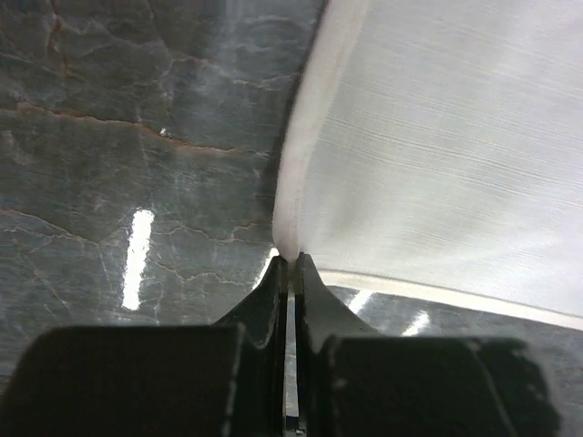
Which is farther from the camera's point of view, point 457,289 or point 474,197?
point 457,289

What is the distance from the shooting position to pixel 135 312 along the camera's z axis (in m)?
0.178

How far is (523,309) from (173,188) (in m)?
0.186

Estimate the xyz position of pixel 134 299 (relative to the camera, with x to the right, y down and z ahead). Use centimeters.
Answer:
(-7.9, 3.9, 17.2)

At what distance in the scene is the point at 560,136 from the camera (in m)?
0.129

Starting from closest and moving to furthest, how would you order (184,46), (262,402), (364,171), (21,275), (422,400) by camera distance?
1. (422,400)
2. (262,402)
3. (184,46)
4. (364,171)
5. (21,275)

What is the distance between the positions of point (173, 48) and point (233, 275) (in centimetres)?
9.7

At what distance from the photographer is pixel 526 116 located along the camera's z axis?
124mm

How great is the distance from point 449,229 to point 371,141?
2.24 inches

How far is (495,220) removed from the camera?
0.151m

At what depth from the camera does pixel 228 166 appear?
13.1cm

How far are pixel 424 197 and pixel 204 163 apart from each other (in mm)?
86

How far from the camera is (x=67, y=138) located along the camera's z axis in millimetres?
122

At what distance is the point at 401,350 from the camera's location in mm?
34

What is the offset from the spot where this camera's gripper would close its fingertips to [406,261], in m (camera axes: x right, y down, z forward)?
(0.052, 0.000, 0.013)

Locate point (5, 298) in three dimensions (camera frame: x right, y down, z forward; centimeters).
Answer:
(-13.8, 3.7, 16.7)

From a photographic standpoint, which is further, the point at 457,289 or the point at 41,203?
the point at 457,289

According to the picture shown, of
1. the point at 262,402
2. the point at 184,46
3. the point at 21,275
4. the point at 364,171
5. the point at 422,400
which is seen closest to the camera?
the point at 422,400

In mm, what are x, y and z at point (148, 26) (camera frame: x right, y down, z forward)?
(-43, -56, 103)

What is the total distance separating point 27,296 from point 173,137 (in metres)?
0.116

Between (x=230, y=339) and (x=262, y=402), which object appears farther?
(x=262, y=402)

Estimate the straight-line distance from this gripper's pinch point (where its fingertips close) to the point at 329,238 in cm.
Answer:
1.9

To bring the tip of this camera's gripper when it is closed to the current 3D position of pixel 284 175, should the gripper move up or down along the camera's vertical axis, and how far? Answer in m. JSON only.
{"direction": "up", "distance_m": 0.035}

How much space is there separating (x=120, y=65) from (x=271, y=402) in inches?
4.12

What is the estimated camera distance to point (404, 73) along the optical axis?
0.373ft

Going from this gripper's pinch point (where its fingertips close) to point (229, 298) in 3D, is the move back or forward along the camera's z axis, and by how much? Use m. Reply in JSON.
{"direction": "forward", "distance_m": 0.024}

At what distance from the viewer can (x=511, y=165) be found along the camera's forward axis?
0.445 ft
